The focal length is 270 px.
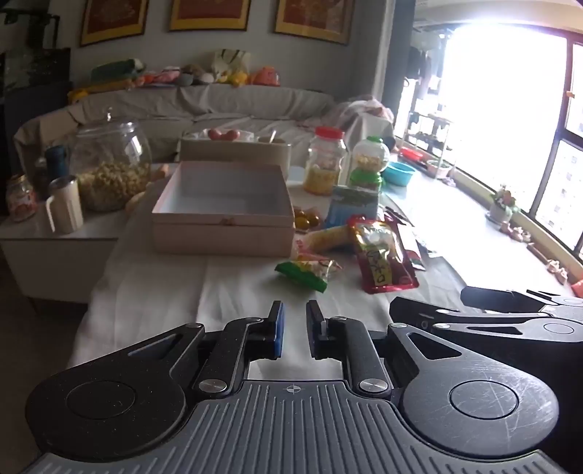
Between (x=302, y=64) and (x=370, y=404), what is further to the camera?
(x=302, y=64)

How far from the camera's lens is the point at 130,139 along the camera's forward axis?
2.174 ft

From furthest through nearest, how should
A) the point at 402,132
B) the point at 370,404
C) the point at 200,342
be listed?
the point at 402,132 → the point at 200,342 → the point at 370,404

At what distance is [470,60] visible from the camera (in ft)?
7.20

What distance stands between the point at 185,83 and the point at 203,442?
91.06 inches

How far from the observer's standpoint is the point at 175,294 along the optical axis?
0.31 metres

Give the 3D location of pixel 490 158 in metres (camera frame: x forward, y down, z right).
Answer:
(2.493, -0.998, 2.346)

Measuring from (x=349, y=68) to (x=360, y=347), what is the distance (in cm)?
270.4

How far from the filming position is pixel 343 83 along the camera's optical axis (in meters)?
2.21

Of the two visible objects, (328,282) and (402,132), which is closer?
(328,282)

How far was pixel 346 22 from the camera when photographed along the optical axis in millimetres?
1886

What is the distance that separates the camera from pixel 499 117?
2.19 metres

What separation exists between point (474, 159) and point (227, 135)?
3364mm

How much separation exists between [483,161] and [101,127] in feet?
11.67

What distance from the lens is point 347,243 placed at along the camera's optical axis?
1.381 feet

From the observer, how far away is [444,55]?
2258 millimetres

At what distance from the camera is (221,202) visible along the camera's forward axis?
1.698 ft

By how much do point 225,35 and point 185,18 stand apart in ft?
1.35

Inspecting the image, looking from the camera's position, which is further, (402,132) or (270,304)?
(402,132)

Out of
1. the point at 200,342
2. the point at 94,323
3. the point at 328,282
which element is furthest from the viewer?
the point at 328,282

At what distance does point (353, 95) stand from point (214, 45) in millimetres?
1309

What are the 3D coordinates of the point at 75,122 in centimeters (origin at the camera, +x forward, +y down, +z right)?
(151.4, -96.9, -173.0)

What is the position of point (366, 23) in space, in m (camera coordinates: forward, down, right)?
(1.765, -1.932, 0.662)
